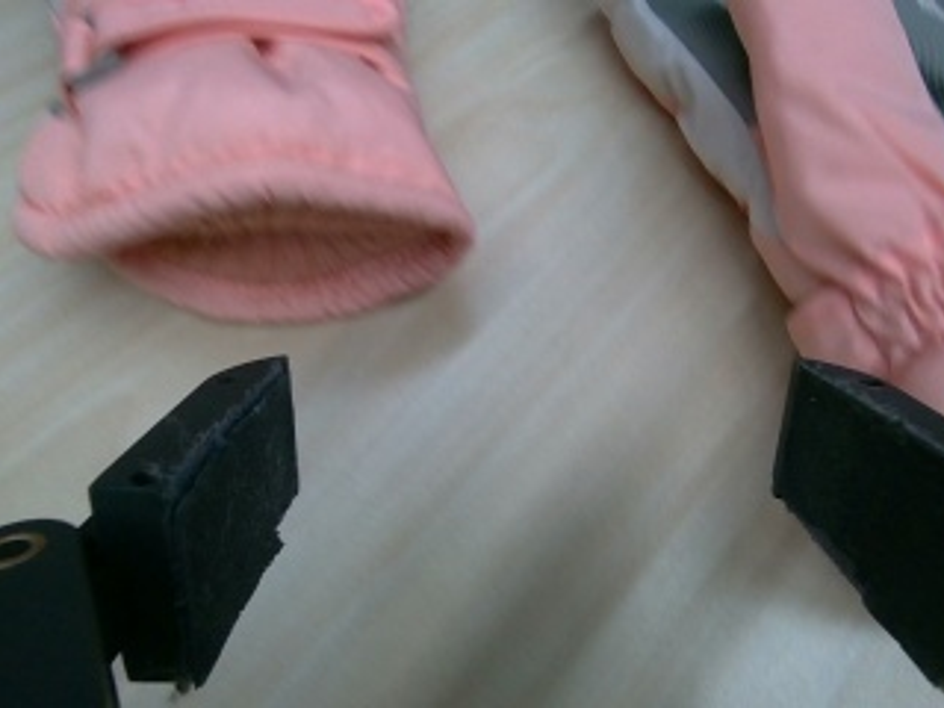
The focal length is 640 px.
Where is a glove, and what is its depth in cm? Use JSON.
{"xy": [231, 169], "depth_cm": 11.6}
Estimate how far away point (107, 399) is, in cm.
14.6
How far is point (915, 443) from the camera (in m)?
0.07
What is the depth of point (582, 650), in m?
0.12
